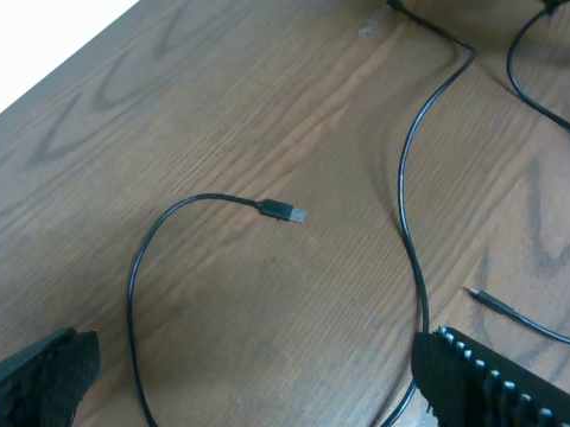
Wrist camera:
depth at the point at (x=234, y=48): 0.47 m
sensor-to-point at (x=391, y=27) distance: 0.47 m
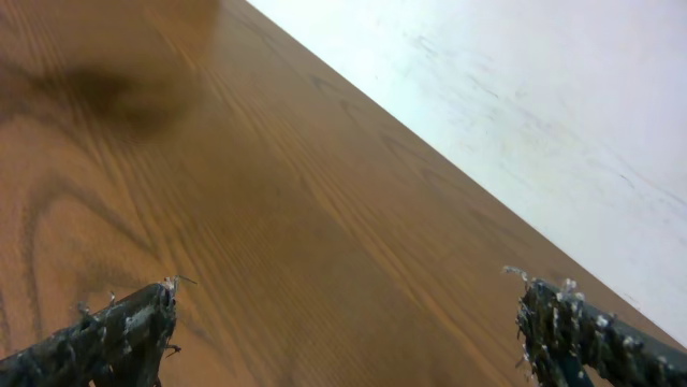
depth at the point at (x=140, y=170): 0.33 m
sensor-to-point at (x=44, y=70) distance: 0.38 m
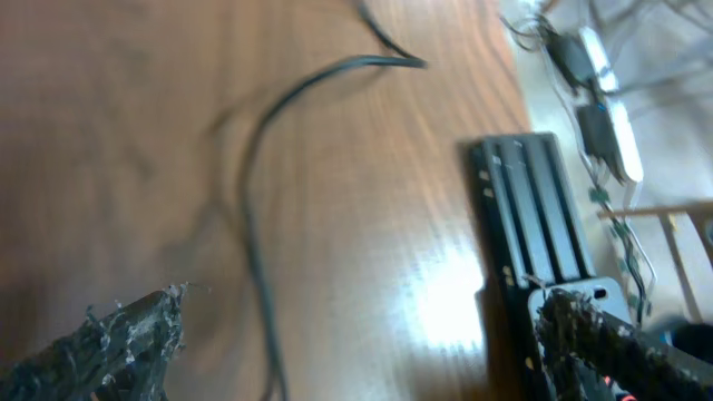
depth at the point at (x=68, y=198): 0.20 m
sensor-to-point at (x=178, y=20) distance: 0.24 m
